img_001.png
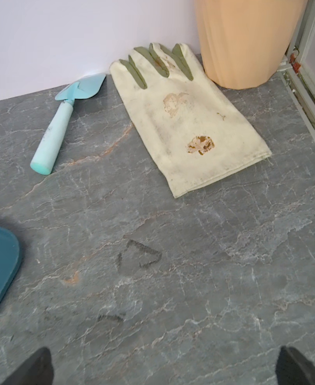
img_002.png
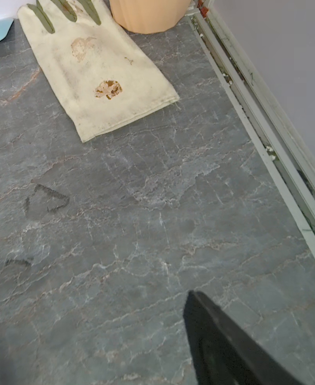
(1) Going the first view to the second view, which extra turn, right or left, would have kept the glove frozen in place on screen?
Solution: Left.
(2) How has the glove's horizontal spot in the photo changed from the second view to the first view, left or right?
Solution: Right.
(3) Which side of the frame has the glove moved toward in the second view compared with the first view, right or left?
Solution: Left.
